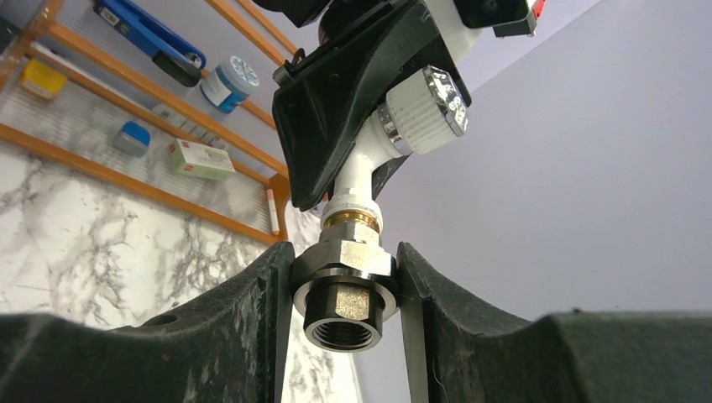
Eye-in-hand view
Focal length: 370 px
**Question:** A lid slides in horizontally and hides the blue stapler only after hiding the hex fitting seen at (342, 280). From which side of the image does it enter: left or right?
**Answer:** right

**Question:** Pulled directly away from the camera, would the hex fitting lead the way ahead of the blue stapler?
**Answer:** no

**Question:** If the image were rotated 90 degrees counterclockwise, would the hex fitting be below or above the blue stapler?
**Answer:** above

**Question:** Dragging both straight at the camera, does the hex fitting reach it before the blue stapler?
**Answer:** yes

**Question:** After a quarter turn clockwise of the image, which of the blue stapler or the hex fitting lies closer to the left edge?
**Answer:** the hex fitting

